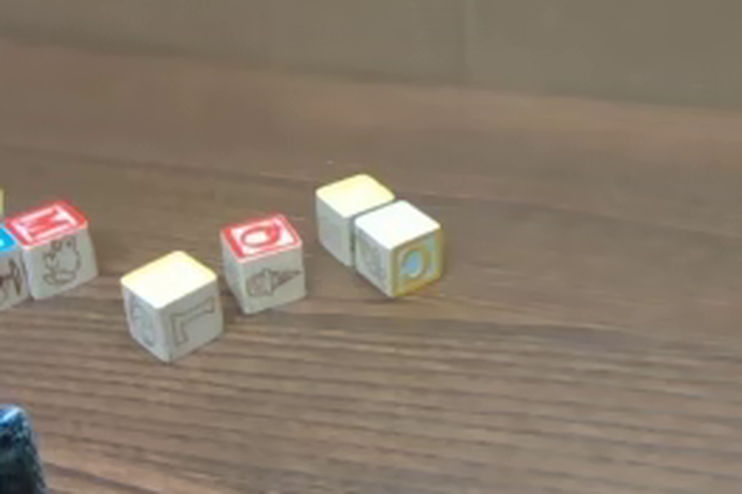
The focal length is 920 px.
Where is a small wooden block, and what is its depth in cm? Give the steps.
Location: (167, 292)
Edge pixels: (154, 264), (193, 349)
Span in the image = √((193 - 154)² + (349 - 264)²) = 94 px
Physical span ≈ 3.9 cm
Distance = focal length × physical span / span in the image = 920 × 3.9 / 94 = 38.2 cm
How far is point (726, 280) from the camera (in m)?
0.44
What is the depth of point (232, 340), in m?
0.40
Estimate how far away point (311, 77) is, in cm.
66.3
